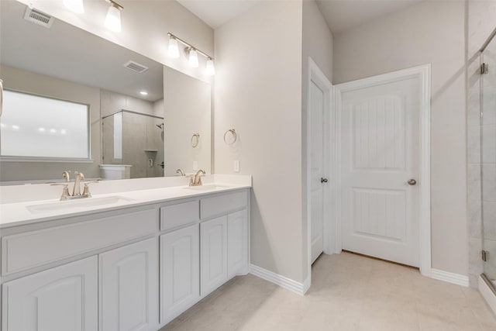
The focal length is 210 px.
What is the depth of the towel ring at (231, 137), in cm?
215.4
